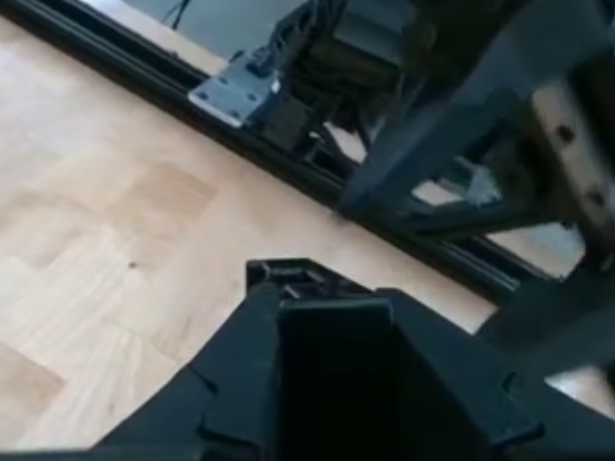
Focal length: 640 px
Prompt: Which is the closer of the two, the spot at <539, 178> or the spot at <574, 0>?
Response: spot at <574, 0>

Prompt: how far apart the spot at <162, 203> and the spot at <464, 414>
Report lengths in inches. Digits only.
Response: 14.6

Prompt: nearer the camera? the spot at <162, 203> or the spot at <464, 414>
Response: spot at <464, 414>

Prompt: Guess how far the spot at <302, 103> is from the lens. Report lengths in inches. Digits only.
Response: 20.2

Prompt: The spot at <539, 178> to the spot at <574, 0>, how far? Report lengths in inches. Digits only.
Response: 2.4

Prompt: How far is the spot at <324, 235> from where the picture was taken? Report lengths in inches. Digits only.
Response: 19.3

